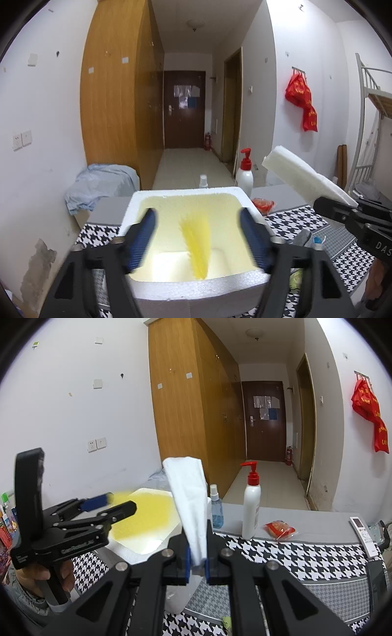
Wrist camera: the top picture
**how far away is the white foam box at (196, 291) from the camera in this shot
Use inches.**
3.6 in.

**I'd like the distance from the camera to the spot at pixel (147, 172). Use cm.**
177.8 cm.

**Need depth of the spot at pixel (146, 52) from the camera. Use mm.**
1255 mm.

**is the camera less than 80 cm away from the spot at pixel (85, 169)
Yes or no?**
No.

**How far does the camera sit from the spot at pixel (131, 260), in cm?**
6.4 cm.

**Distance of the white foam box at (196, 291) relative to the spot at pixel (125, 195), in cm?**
118.7 cm.

